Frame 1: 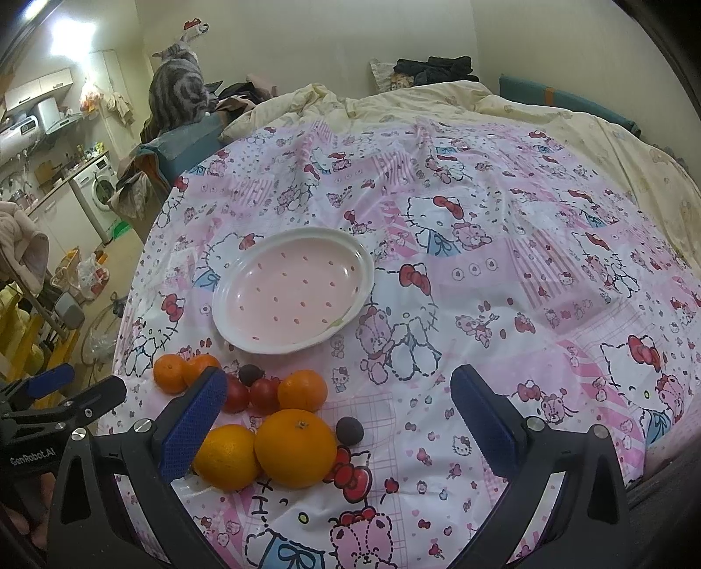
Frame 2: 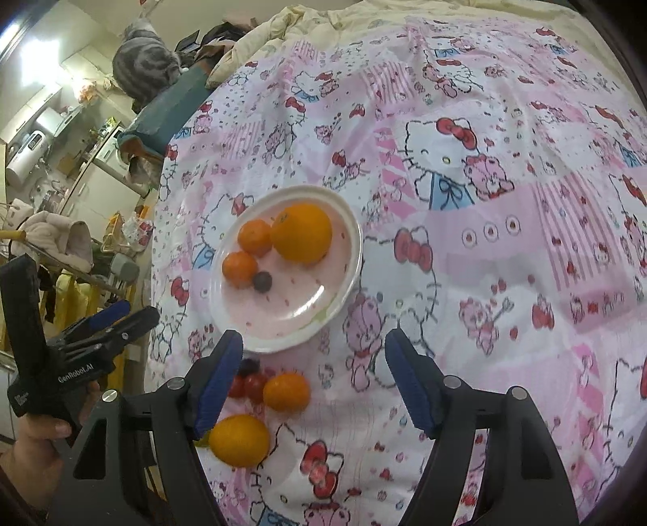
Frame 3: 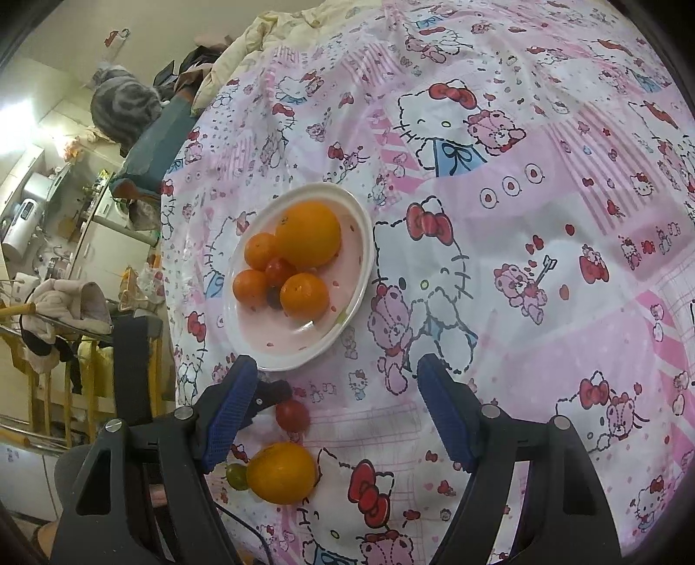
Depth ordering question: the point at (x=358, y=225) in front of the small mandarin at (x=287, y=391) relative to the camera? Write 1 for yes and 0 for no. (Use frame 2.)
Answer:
0
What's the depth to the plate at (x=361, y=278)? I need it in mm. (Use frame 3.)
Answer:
209 millimeters
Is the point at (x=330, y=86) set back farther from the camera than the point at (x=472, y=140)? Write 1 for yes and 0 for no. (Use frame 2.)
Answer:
1
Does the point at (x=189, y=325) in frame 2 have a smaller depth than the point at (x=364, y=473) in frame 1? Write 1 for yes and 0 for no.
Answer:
0
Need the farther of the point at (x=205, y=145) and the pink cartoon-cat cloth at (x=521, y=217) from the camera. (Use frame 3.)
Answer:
the point at (x=205, y=145)
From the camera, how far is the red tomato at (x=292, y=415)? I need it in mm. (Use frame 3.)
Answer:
212 millimeters
